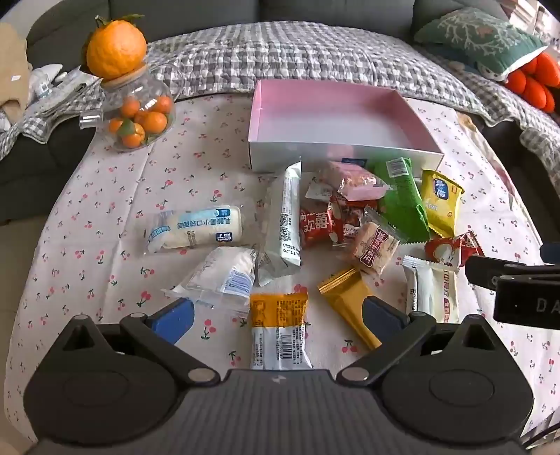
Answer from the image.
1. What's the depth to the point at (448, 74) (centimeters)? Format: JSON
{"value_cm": 45.3}
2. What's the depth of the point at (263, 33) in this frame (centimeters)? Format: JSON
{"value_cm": 54.0}
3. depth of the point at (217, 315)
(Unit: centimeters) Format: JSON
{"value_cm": 21.9}
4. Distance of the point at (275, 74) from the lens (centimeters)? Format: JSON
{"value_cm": 40.5}
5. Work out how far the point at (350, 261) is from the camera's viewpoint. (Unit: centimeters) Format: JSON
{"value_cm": 22.3}
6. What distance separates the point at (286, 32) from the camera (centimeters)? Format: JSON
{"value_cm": 54.3}
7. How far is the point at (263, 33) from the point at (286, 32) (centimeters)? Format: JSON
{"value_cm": 6.3}
